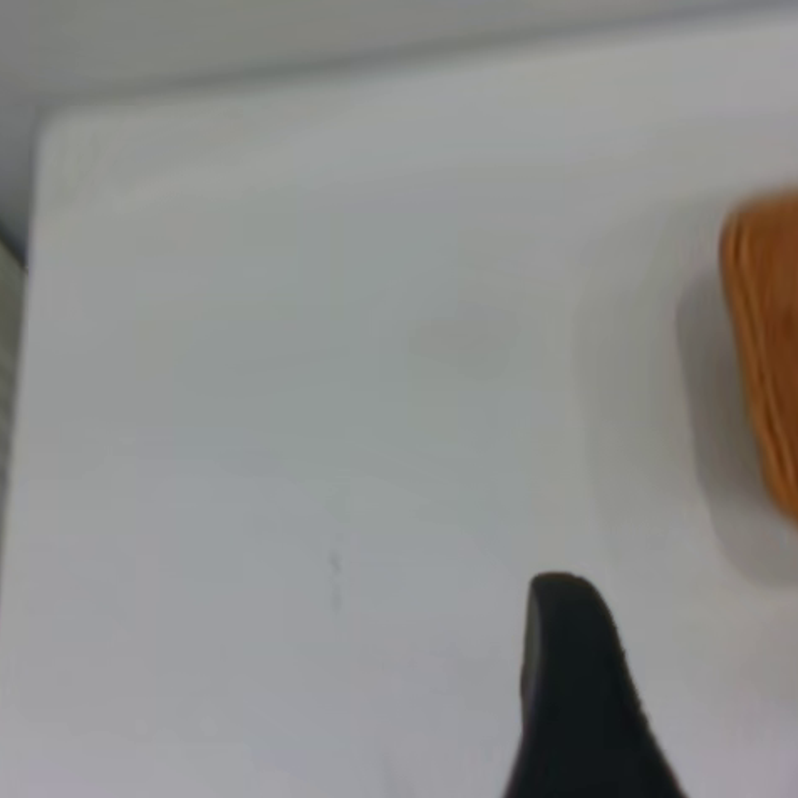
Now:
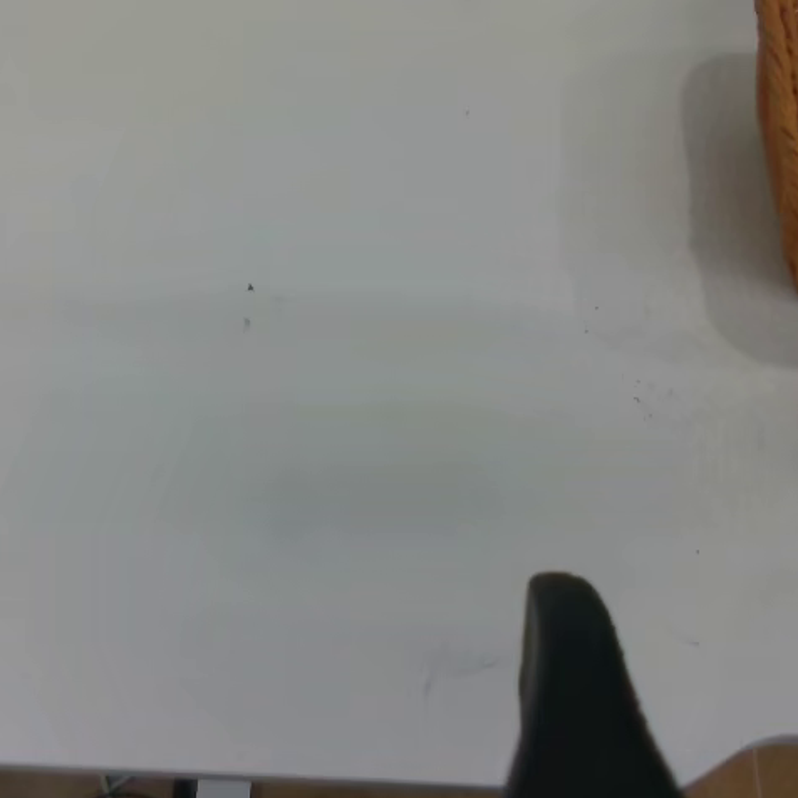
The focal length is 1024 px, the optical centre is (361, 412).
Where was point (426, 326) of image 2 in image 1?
[480, 581]
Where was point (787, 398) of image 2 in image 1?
[790, 618]
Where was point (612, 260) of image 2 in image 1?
[629, 500]
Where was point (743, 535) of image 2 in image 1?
[763, 752]
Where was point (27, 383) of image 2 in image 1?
[166, 672]
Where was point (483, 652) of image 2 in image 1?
out of view
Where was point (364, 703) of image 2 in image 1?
out of view
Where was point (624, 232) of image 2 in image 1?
[637, 471]
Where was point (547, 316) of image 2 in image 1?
[580, 560]
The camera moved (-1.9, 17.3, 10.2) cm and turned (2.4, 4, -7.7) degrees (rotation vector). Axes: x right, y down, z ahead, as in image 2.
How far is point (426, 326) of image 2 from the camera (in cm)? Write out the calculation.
In image 1: (480, 581)
Lens distortion: small
Without the rotation = (480, 581) rotated by (-2.4, -4, 7.7) degrees = (382, 634)
Parallax in y = 634 - 326 = 308 px
Pixels from centre = 634 - 412 = 222 px
Depth = (focal length × move down - pixels from centre × move ahead) / parallax = (1024 × 17.3 - 222 × 10.2) / 308 = (17715.2 - 2264.4) / 308 = 15450.8 / 308 = 50.2 cm
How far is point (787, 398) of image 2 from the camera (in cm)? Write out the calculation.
In image 1: (790, 618)
Lens distortion: small
Without the rotation = (790, 618) rotated by (-2.4, -4, 7.7) degrees = (679, 707)
Parallax in y = 707 - 398 = 309 px
Pixels from centre = 707 - 412 = 295 px
Depth = (focal length × move down - pixels from centre × move ahead) / parallax = (1024 × 17.3 - 295 × 10.2) / 309 = (17715.2 - 3009) / 309 = 14706.2 / 309 = 47.6 cm
